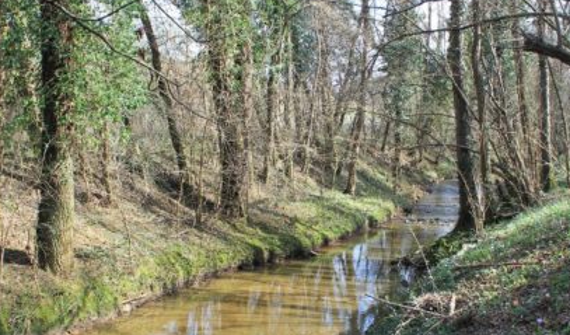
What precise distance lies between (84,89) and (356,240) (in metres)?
12.2

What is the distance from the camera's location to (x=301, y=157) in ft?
87.6

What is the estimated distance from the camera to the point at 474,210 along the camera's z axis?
12.7 metres

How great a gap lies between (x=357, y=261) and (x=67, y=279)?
8.42 meters

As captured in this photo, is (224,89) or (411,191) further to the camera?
(411,191)

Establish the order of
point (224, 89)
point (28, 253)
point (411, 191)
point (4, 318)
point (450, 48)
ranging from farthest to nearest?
point (411, 191)
point (224, 89)
point (450, 48)
point (28, 253)
point (4, 318)

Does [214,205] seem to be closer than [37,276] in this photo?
No

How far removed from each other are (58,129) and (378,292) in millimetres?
6944

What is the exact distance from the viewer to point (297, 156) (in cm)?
2752

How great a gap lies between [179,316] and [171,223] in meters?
4.39

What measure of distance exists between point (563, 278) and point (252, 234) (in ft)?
39.1

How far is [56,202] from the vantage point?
36.2 feet

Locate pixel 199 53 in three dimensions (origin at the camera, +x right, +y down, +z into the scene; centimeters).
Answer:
(-202, -269, 1549)

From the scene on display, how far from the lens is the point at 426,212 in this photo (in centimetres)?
2840

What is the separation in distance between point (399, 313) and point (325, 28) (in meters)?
17.6

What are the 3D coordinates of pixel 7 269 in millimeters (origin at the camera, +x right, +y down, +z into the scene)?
(-4455, 1647, 10497)

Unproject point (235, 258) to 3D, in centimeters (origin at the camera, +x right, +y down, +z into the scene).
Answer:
(-121, 225, 1593)

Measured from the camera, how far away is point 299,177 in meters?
25.4

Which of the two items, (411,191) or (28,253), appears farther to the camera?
(411,191)

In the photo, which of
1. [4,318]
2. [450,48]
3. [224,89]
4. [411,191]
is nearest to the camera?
[4,318]

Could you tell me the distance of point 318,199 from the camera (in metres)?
23.4

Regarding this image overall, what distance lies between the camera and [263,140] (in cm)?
1968

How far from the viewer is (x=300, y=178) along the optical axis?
2538cm
